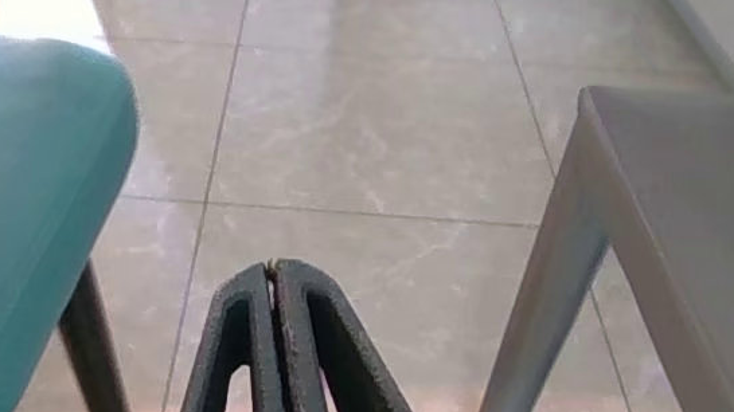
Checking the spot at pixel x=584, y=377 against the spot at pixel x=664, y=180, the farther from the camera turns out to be the spot at pixel x=584, y=377.
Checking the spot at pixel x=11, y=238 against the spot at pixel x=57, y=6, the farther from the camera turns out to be the spot at pixel x=57, y=6.
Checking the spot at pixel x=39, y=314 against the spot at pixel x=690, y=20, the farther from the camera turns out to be the spot at pixel x=690, y=20.
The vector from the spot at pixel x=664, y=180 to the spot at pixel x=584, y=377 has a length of 0.74 m.
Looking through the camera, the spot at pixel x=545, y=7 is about 2.21 m away.
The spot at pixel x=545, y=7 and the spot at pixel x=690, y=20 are 0.31 m apart.
